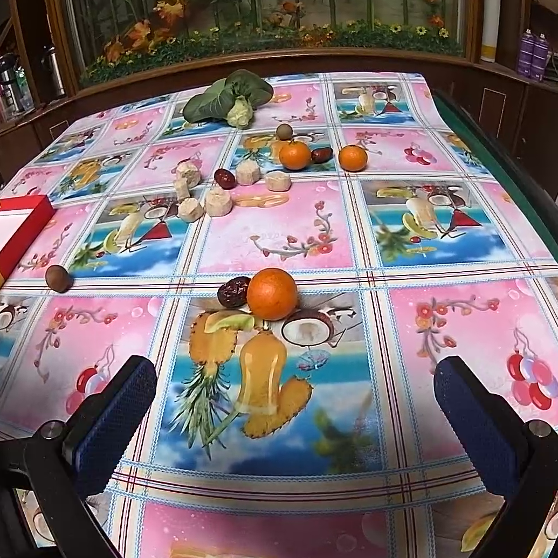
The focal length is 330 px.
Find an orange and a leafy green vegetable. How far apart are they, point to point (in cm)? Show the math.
Orange: pixel (273, 294), depth ≈ 20.4 cm
Leafy green vegetable: pixel (229, 102), depth ≈ 44.7 cm
Gap across the image ≈ 27.0 cm
Depth gap = 44.7 - 20.4 = 24.3 cm
Distance = sqrt(gap across the image^2 + depth gap^2) = sqrt(27.0^2 + 24.3^2) = 36.3 cm
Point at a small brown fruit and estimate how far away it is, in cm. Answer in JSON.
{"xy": [283, 131], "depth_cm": 42.0}
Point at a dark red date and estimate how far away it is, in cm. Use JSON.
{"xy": [231, 293], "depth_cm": 22.4}
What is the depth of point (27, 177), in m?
0.45
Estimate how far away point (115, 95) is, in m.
1.17
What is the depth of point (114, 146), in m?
0.49
